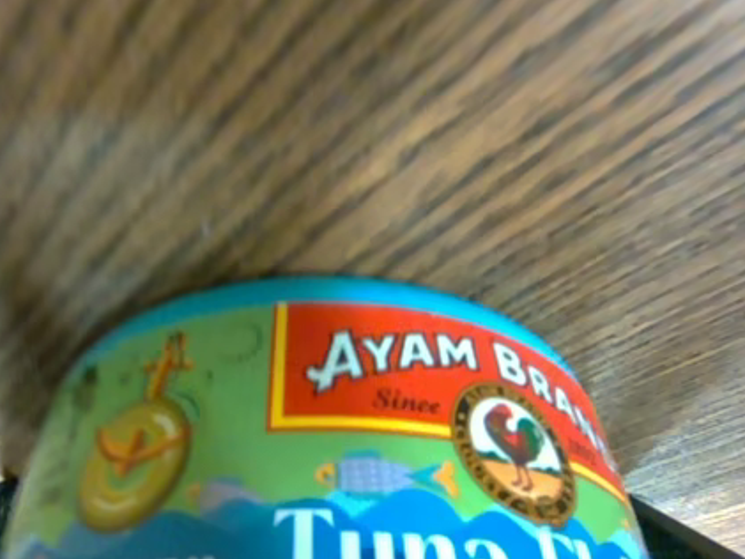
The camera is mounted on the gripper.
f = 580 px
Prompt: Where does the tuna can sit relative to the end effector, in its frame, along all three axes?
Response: right 0.002 metres, up 0.040 metres and back 0.034 metres

